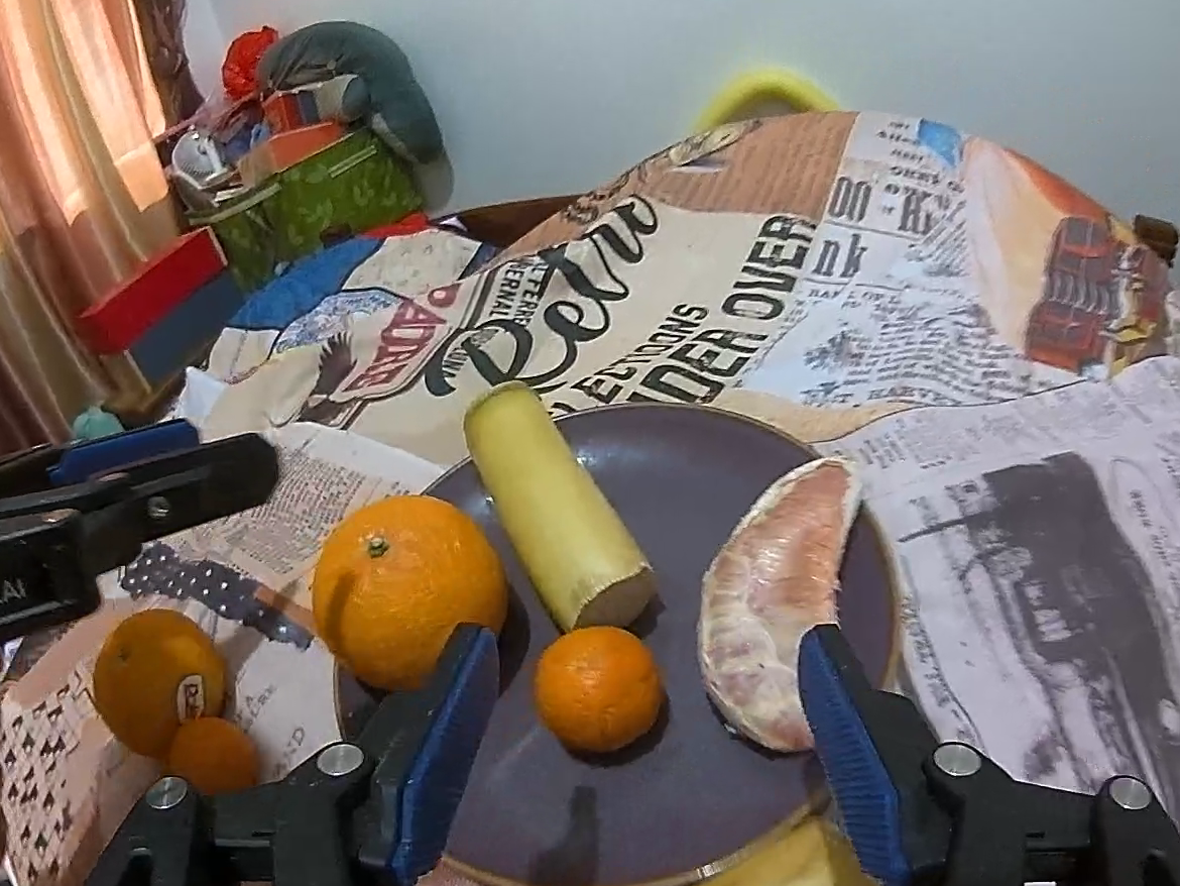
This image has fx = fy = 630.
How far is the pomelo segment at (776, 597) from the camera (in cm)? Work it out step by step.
Actual size ~ 4.2 cm
Edges: (702, 583), (838, 610)
Size in the image = sqrt((838 - 702)**2 + (610 - 583)**2) = 139 px
Depth = focal length * actual size / size in the image = 630 * 4.2 / 139 = 19.0 cm
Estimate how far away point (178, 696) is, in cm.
17.2
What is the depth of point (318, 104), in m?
1.24
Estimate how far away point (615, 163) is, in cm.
139.8
